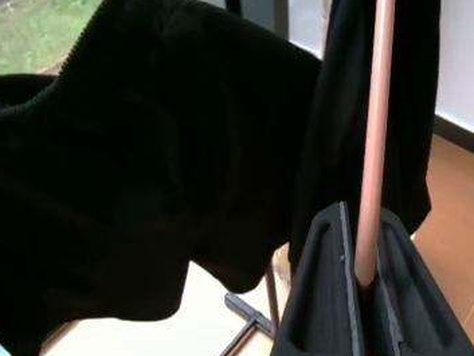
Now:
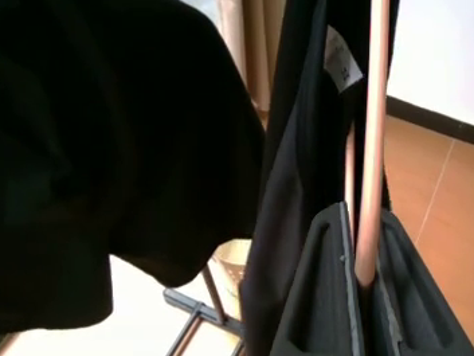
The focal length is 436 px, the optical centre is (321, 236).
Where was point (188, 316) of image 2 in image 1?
[245, 323]
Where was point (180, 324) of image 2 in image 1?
[236, 330]
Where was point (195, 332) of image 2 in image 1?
[248, 340]
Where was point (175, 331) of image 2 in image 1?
[229, 336]
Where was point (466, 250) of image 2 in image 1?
out of view
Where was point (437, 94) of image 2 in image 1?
out of view
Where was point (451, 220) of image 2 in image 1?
out of view
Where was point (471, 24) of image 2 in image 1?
out of view
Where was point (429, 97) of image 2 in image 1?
out of view
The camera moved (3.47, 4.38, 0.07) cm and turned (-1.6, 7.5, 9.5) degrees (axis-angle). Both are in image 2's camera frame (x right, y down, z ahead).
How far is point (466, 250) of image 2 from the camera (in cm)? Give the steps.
Same point in image 1: out of view, so can't triangulate
Depth: about 141.7 cm
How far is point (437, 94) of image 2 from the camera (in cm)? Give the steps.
Same point in image 1: out of view, so can't triangulate
Depth: about 155.0 cm
